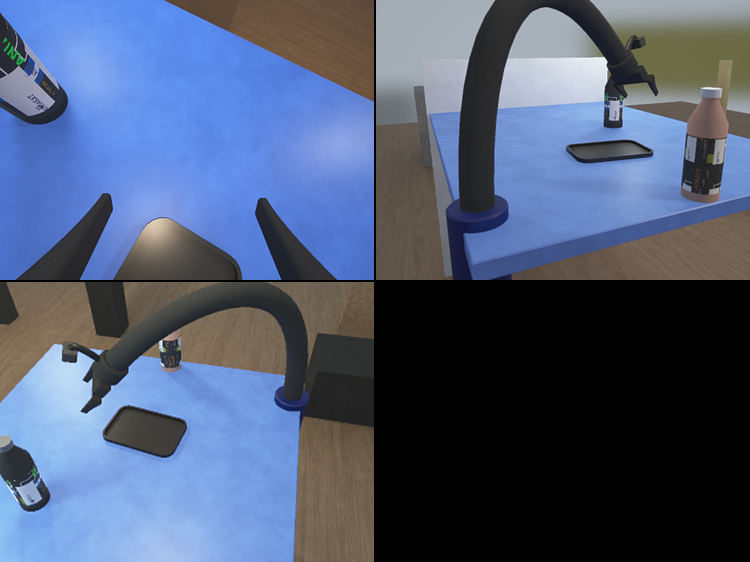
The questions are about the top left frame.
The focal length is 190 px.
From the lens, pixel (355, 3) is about 1.769 meters away.
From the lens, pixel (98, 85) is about 0.263 meters away.
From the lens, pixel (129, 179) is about 0.233 meters away.
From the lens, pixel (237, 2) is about 1.127 meters away.
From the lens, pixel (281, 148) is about 0.283 meters away.
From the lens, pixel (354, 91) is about 1.415 meters away.
